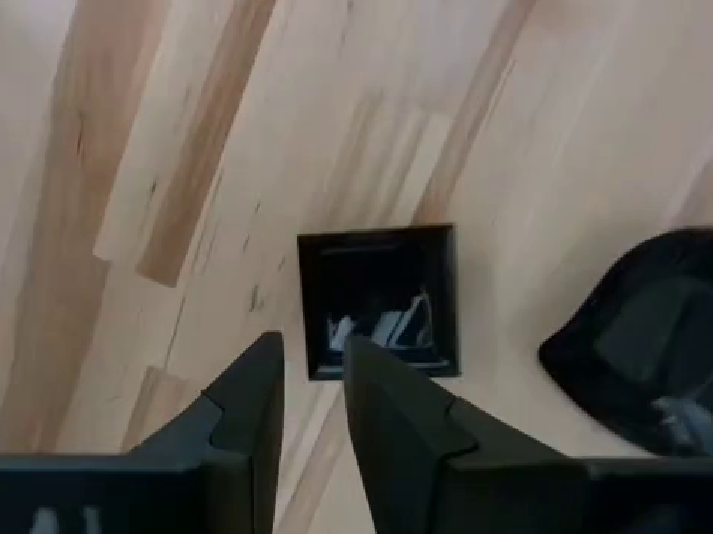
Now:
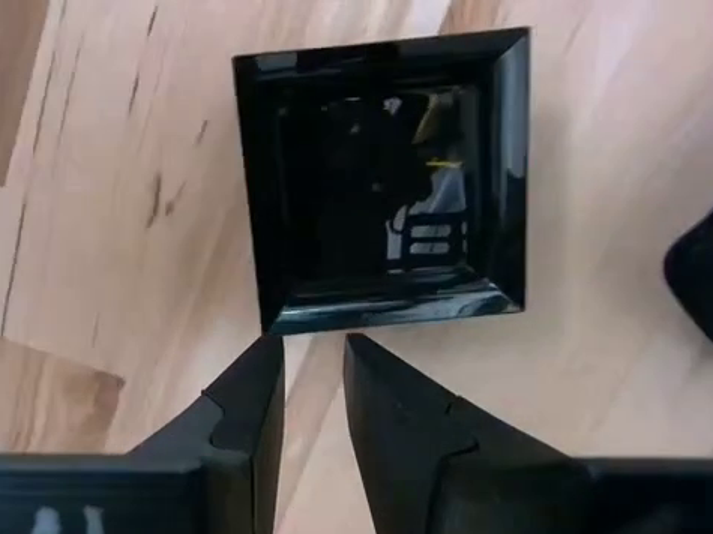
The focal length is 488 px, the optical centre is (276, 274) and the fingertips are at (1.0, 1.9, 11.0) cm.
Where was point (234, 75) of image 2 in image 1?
[297, 243]
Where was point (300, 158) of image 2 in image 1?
[331, 286]
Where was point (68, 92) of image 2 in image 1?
[211, 242]
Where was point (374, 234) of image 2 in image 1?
[372, 328]
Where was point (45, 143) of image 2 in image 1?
[198, 266]
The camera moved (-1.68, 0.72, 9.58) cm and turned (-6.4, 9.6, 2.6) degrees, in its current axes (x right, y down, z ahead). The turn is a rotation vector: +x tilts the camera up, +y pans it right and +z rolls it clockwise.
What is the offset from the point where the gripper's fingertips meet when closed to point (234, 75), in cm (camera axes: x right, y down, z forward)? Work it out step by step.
Same point in image 1: (297, 243)
Lens distortion: small
Without the rotation = (297, 243) rotated by (6.4, -9.6, -2.6) degrees = (212, 188)
Shift in y = 188 - 75 = 113 px
Pixels from centre = 188 - 274 = -86 px
Depth = (focal length × move down - pixels from centre × move ahead) / shift = (488 × 0.72 - (-86) × 9.58) / 113 = (351.36 - (-823.88)) / 113 = 1175.24 / 113 = 10.4 cm
Right of the camera = (x - centre x) × depth / focal length = (234 - 276) × 10.4 / 488 = -0.9 cm
Down from the camera = (y - centre y) × depth / focal length = (75 - 274) × 10.4 / 488 = -4.2 cm
From the fingertips = (right, down, depth) - fingertips = (-0.9, -4.2, 10.4) - (1.0, 1.9, 11.0) = (-1.9, -6.1, -0.6) cm
Between the fingers? no
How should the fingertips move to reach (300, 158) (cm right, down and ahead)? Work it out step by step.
Same point in image 1: (331, 286)
Lens distortion: small
Without the rotation = (331, 286) rotated by (6.4, -9.6, -2.6) degrees = (248, 231)
Shift in y = 231 - 158 = 73 px
Pixels from centre = 231 - 274 = -43 px
Depth = (focal length × move down - pixels from centre × move ahead) / shift = (488 × 0.72 - (-43) × 9.58) / 73 = (351.36 - (-411.94)) / 73 = 763.3 / 73 = 10.5 cm
Right of the camera = (x - centre x) × depth / focal length = (300 - 276) × 10.5 / 488 = 0.5 cm
Down from the camera = (y - centre y) × depth / focal length = (158 - 274) × 10.5 / 488 = -2.5 cm
From the fingertips = (right, down, depth) - fingertips = (0.5, -2.5, 10.5) - (1.0, 1.9, 11.0) = (-0.5, -4.4, -0.5) cm
Between the fingers? no
